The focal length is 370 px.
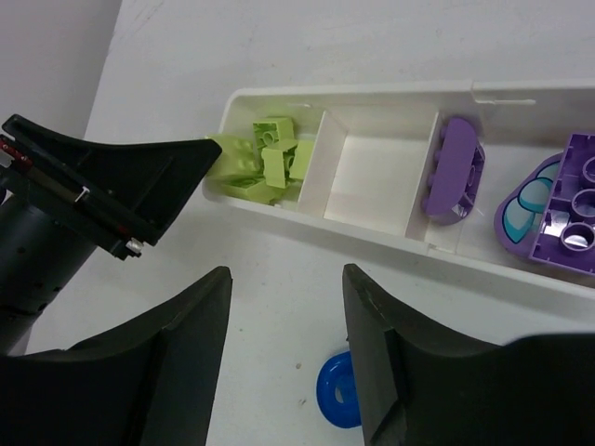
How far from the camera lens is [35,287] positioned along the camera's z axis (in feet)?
0.679

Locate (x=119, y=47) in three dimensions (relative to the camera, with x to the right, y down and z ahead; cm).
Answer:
(-30.8, -30.5, 62.2)

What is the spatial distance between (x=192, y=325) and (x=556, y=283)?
0.154 meters

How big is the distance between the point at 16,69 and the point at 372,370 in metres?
0.777

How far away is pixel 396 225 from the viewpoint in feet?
0.879

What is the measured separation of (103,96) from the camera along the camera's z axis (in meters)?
0.617

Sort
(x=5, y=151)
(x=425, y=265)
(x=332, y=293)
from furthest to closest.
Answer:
(x=332, y=293) → (x=425, y=265) → (x=5, y=151)

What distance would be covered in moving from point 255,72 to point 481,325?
1.074 feet

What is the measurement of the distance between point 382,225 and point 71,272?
21.0 cm

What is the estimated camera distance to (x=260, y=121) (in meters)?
0.320

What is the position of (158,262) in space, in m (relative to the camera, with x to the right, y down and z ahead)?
(-0.166, 0.043, 0.433)

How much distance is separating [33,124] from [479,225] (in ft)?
0.869

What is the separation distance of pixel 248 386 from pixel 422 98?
0.878 ft

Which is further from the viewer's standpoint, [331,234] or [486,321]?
[331,234]

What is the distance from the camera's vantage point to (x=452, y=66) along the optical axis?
0.270m

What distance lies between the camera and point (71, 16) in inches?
26.10

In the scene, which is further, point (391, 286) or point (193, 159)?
point (391, 286)

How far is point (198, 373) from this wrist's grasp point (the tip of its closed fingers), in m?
0.057

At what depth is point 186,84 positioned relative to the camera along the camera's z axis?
1.556 ft

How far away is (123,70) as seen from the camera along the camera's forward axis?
23.38 inches

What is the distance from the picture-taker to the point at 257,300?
0.335 meters

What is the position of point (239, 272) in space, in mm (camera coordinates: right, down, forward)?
(-58, 45, 354)

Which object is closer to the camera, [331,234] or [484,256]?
[484,256]

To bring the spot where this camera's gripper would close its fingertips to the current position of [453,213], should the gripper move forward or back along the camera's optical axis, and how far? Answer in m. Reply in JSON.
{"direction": "forward", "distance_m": 0.072}

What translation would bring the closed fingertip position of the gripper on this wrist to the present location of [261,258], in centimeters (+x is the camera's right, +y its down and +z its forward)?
(-3.0, 1.1, 19.2)

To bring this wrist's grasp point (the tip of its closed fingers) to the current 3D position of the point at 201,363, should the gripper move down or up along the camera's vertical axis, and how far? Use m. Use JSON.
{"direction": "down", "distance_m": 0.020}

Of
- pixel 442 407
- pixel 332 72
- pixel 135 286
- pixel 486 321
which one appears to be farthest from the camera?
pixel 135 286
